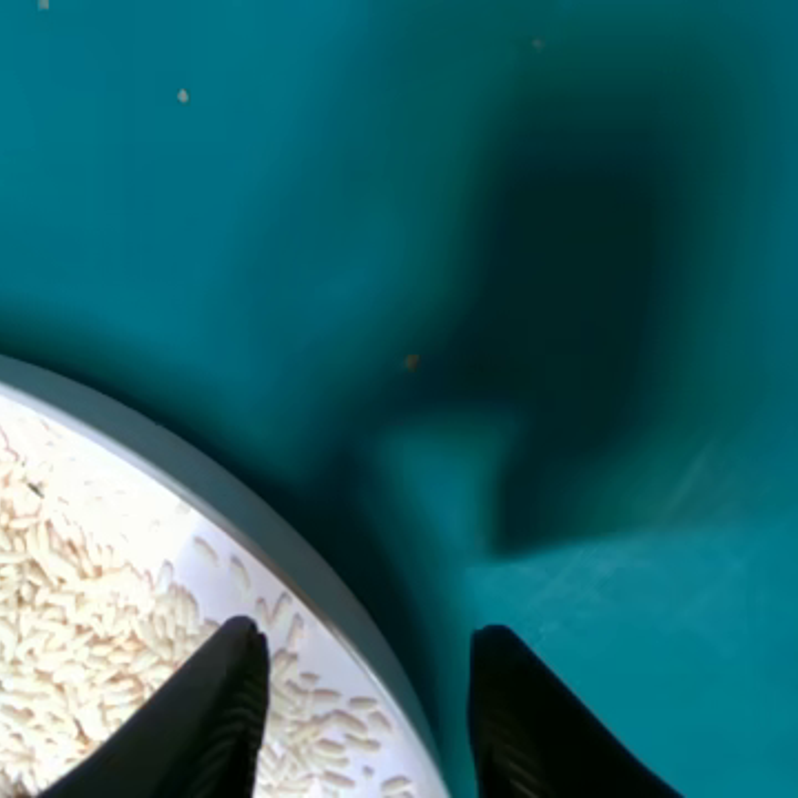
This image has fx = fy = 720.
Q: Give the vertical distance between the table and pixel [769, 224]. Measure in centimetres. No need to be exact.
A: 0cm
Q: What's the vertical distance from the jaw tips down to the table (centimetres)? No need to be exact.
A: 2cm
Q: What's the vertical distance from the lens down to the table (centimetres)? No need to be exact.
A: 9cm
